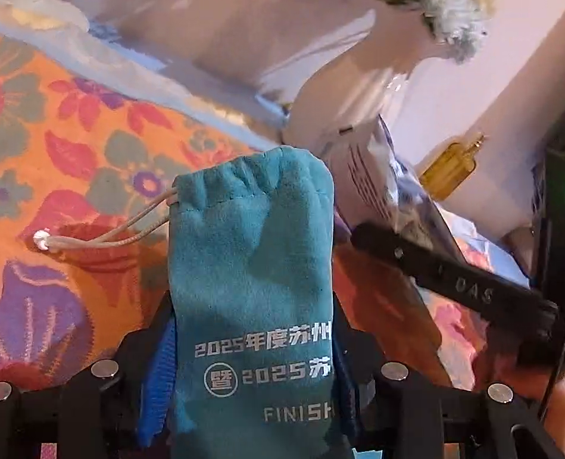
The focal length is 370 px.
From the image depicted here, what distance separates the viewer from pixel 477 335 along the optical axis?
0.315 m

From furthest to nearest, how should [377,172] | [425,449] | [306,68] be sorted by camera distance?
[306,68] → [377,172] → [425,449]

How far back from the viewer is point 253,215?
10.8 cm

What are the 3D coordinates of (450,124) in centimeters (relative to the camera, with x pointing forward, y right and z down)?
(50.3, 26.1, -15.6)

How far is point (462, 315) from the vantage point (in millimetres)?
322

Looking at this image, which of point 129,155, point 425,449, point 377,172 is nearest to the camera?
point 425,449

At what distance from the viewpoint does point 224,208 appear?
110mm

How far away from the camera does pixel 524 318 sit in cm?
14.9

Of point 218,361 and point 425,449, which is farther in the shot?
point 218,361

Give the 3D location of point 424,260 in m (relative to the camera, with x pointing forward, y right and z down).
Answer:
(0.184, 0.076, 0.017)

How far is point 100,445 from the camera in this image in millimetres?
54

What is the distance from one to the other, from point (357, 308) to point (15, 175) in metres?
0.206

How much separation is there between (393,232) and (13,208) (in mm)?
204

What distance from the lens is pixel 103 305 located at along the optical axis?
12.6 cm

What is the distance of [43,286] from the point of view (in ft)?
0.374

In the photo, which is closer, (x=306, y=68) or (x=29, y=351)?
(x=29, y=351)

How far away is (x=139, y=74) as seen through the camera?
0.258m

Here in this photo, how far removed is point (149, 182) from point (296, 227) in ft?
0.378

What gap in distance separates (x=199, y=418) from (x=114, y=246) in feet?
0.274

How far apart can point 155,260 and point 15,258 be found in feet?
0.206

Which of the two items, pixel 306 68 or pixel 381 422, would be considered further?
pixel 306 68

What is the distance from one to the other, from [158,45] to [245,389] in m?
0.374

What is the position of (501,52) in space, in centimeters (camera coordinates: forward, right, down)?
(42.1, 32.9, -24.9)
